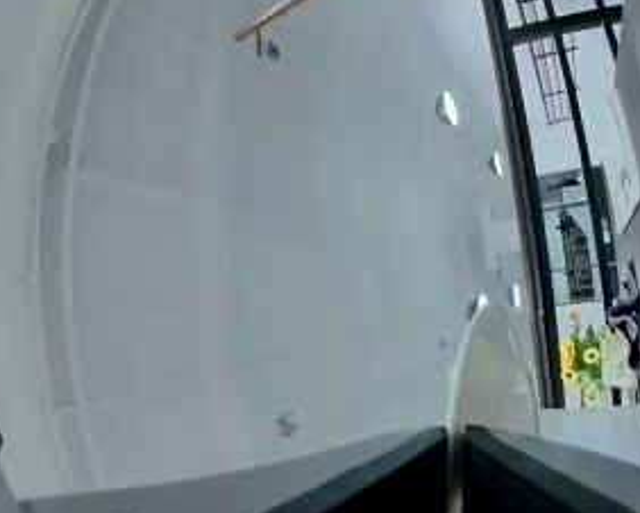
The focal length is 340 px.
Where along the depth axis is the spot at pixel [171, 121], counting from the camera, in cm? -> 294.0 cm
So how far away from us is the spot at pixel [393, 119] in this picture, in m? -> 5.044 m
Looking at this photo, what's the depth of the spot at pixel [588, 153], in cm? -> 79.4 cm
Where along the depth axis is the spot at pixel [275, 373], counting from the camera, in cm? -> 330.8 cm
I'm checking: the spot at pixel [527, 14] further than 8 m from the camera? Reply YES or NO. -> NO
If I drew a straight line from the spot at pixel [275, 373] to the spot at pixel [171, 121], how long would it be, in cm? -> 236.7 cm
